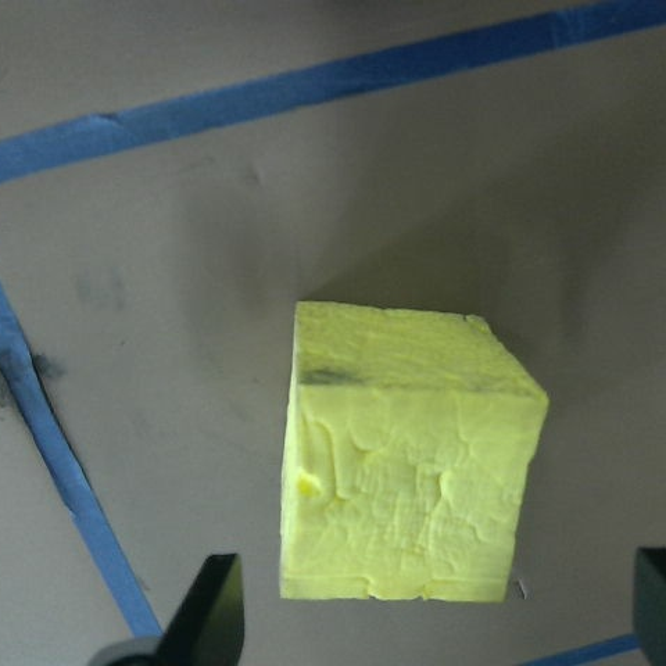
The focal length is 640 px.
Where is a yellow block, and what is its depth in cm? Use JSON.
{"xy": [407, 473], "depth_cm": 15.3}
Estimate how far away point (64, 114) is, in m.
0.169
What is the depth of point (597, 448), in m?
0.229
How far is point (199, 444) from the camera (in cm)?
20.9
